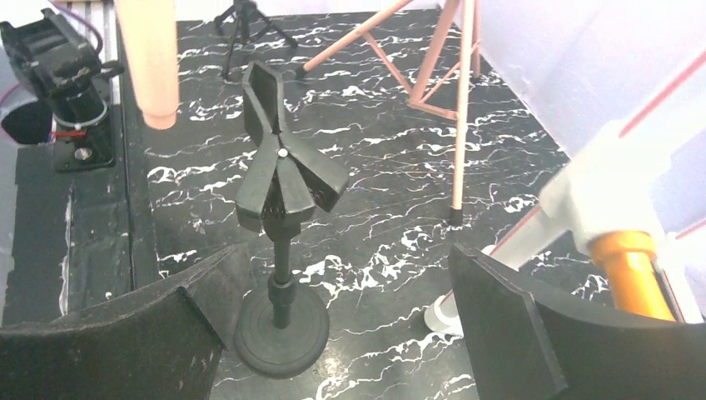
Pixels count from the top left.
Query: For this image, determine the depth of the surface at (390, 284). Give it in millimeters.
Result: 469mm
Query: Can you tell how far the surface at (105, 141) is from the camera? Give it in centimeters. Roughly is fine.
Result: 51cm
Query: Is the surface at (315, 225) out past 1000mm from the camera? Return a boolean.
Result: false
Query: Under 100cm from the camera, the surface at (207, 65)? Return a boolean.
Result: true
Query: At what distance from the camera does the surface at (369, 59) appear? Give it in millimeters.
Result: 733mm
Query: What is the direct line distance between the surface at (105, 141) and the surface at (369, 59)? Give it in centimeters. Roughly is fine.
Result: 49cm
